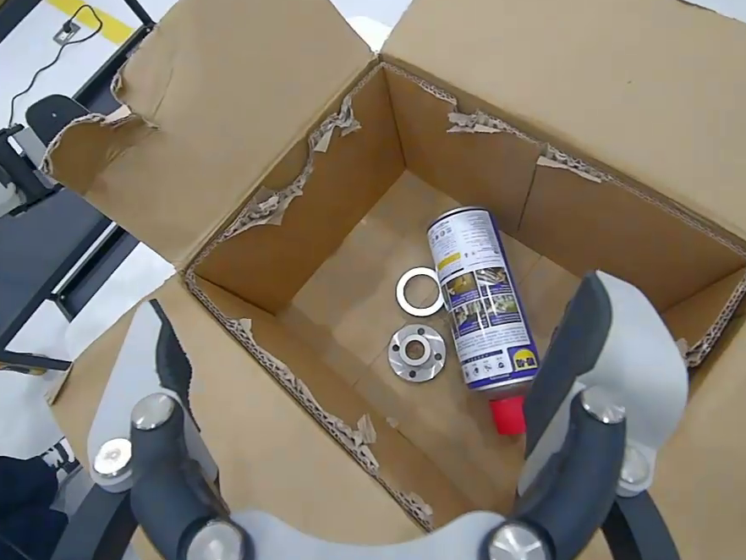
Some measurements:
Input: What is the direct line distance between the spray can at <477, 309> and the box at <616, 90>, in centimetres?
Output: The 3D distance between the spray can at <477, 309> and the box at <616, 90> comes to 18.8 cm.
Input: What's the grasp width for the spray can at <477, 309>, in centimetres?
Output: In reality, the spray can at <477, 309> is 6.2 cm wide.
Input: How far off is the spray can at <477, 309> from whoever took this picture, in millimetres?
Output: The camera sees the spray can at <477, 309> at a depth of 338 mm.
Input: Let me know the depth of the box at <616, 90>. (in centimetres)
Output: From the viewpoint of this photo, the box at <616, 90> is 25.7 cm away.
